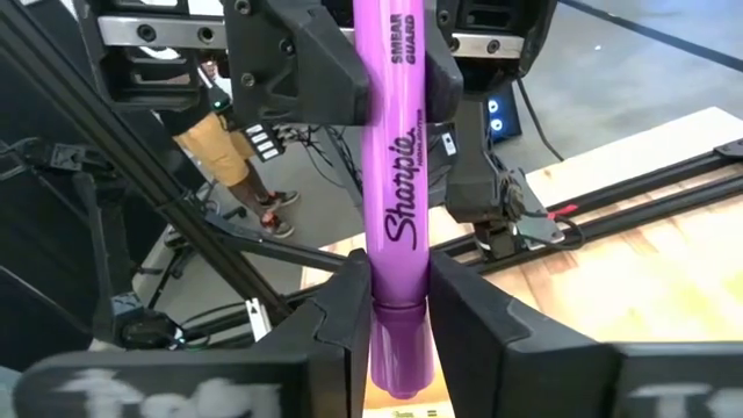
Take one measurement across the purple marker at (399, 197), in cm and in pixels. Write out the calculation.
Real size ≈ 1.6 cm
Opposite edges: (363, 199), (426, 197)
Size in pixels = √((426 - 363)² + (199 - 197)²) = 63 px
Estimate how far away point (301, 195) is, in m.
2.65
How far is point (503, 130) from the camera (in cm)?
211.4
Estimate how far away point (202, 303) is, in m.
2.25
